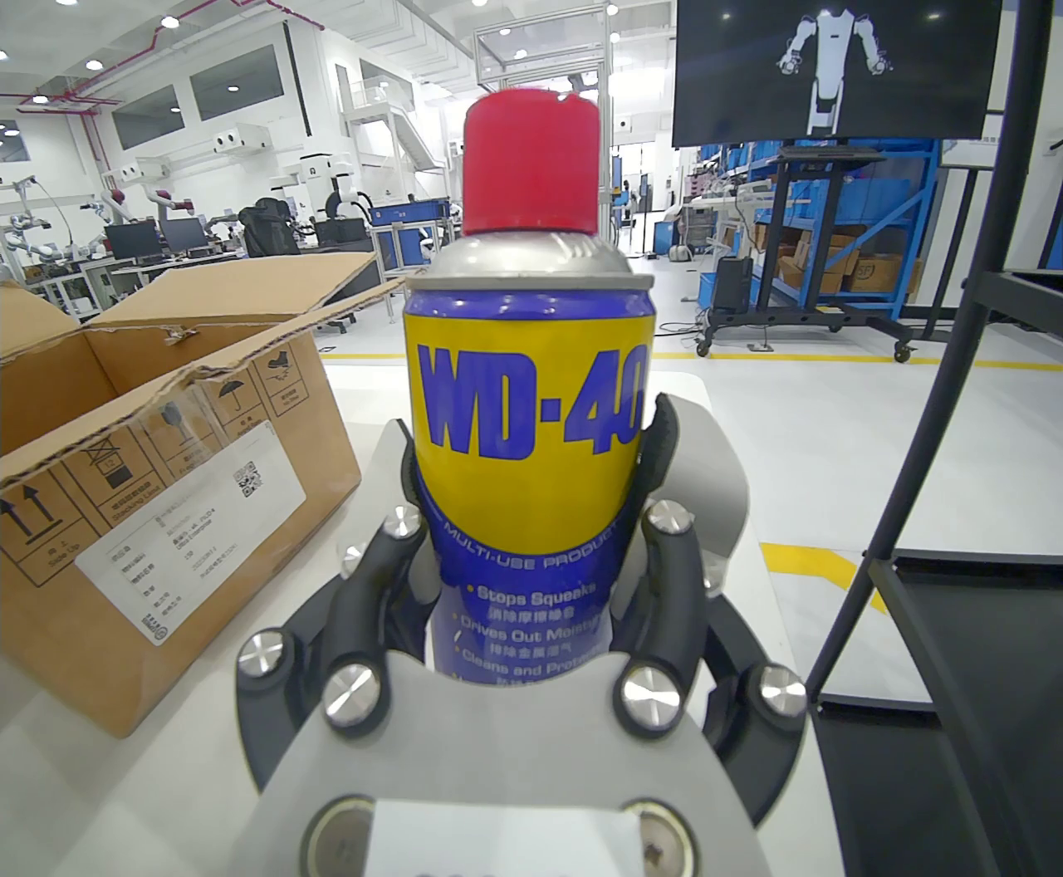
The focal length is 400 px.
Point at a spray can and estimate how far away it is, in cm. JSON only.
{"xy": [529, 324], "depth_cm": 7.5}
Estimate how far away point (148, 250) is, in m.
3.97
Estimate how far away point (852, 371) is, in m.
1.84
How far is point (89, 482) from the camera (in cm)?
18.0
